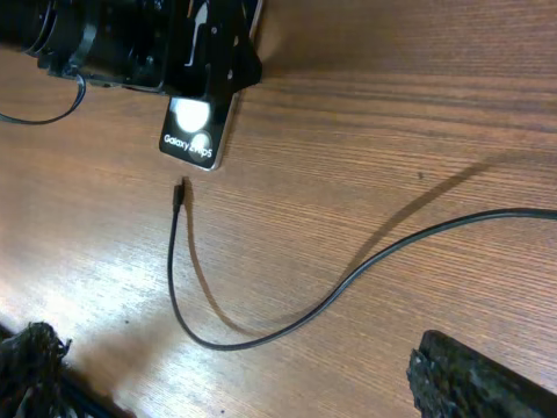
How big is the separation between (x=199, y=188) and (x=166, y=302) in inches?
4.54

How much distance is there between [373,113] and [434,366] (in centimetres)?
20.1

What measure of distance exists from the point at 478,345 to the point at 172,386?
263 millimetres

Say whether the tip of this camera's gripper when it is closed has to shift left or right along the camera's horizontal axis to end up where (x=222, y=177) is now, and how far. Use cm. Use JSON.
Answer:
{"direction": "left", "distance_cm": 3.9}

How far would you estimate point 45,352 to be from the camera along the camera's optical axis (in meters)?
0.08

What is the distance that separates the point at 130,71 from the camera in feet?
0.74

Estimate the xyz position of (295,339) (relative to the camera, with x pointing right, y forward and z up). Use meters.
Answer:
(0.012, 0.290, -0.099)

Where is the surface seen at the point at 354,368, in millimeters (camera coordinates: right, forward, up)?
(52, 268, -111)

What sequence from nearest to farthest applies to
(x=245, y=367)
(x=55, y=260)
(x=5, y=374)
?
(x=5, y=374)
(x=245, y=367)
(x=55, y=260)

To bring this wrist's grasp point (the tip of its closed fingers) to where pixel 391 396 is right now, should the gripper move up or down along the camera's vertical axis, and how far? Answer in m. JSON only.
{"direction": "down", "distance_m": 0.089}

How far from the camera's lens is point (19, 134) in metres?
0.49

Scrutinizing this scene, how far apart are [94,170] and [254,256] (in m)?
0.23

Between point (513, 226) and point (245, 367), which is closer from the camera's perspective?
point (513, 226)

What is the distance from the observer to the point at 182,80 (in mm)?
230

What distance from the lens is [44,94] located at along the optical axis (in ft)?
1.50

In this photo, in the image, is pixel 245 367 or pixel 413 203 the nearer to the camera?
pixel 413 203

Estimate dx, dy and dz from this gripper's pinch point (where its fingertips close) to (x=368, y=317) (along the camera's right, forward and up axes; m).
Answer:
(0.070, 0.169, -0.039)

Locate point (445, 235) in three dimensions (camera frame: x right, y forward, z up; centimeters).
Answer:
(10.1, 24.2, -1.6)

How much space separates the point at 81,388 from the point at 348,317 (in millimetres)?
343

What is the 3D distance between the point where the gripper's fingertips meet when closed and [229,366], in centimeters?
24.7

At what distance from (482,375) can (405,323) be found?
0.618 feet

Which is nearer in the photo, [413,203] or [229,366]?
[413,203]

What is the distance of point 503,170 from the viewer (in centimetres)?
22.8

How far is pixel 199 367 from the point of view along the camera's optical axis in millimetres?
334

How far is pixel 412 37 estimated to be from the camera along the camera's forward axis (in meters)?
0.25

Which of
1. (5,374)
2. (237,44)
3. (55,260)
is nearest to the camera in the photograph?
(5,374)

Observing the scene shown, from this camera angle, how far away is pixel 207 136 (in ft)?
1.05
